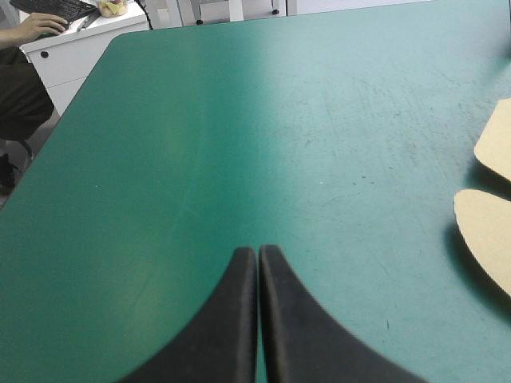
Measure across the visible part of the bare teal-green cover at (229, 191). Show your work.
Real span ≈ 42.3 cm
Endpoints: (16, 191), (454, 191)
Span in pixels = 454 − 16 = 438 px
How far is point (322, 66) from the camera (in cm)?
53.5
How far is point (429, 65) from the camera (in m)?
0.508
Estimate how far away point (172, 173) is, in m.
0.405
